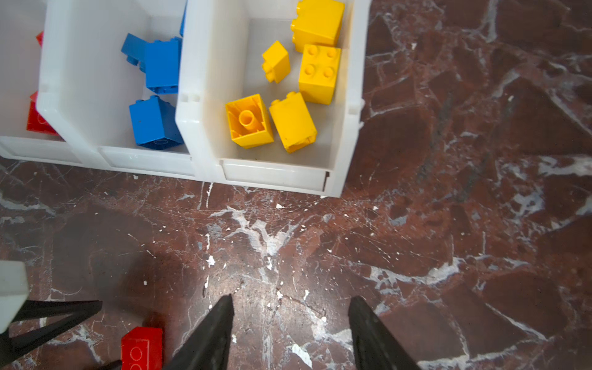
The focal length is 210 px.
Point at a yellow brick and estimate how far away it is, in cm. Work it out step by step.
Location: (297, 130)
Edge pixels: (276, 128), (309, 114)
Span in pixels = sqrt((309 - 276)^2 + (128 - 114)^2) = 36 px
True span: about 3.2 cm
Depth = focal length * true span / span in pixels = 210 * 3.2 / 36 = 18.7 cm
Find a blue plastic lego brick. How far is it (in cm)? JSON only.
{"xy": [163, 51], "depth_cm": 18.7}
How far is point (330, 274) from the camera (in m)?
0.215
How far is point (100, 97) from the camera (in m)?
0.195
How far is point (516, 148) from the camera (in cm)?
19.9
